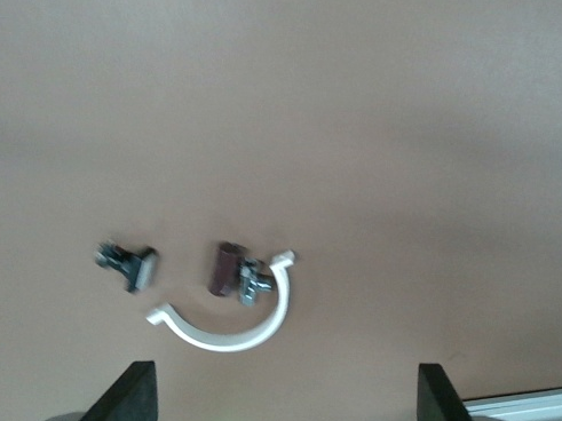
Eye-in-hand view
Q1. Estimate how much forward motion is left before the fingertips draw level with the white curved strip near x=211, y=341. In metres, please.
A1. Around 0.396 metres to go.

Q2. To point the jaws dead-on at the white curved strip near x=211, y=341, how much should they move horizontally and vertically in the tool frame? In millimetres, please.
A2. Move the gripper 124 millimetres to the left and 129 millimetres down.

